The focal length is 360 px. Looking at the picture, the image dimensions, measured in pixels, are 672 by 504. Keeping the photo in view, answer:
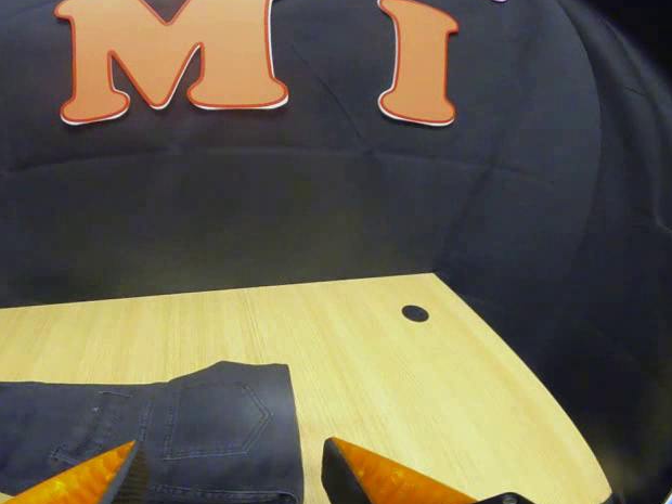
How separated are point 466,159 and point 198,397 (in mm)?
678

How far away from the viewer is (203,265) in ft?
2.056

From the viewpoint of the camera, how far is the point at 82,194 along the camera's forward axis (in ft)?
1.568

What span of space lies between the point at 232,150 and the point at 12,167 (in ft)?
1.315

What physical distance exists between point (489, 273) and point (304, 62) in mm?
672

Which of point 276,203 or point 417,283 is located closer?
point 276,203

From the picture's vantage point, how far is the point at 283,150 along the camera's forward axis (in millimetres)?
559

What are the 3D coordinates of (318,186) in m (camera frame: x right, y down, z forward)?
(-0.027, -0.131, 0.615)

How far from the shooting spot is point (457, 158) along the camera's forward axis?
2.171ft

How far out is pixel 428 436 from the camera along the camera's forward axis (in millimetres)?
401

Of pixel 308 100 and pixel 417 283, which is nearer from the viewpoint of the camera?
pixel 308 100

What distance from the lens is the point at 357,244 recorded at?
711 millimetres

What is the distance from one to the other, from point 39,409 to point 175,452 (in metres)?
0.210

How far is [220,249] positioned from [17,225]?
408 millimetres

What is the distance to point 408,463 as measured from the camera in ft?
1.162

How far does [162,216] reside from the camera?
0.552m

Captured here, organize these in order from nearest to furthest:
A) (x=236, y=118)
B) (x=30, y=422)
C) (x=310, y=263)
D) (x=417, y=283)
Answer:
(x=30, y=422)
(x=236, y=118)
(x=310, y=263)
(x=417, y=283)

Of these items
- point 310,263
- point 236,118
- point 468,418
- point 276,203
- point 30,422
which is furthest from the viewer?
point 310,263

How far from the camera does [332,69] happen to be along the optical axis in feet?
1.656

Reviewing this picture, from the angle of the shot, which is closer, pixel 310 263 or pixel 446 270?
pixel 310 263

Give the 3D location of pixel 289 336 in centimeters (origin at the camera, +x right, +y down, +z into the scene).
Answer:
(-7.4, 15.9, 56.0)

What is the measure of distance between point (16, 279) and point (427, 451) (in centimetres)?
82.5

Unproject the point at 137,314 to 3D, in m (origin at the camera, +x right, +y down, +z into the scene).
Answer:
(-0.361, 0.126, 0.552)
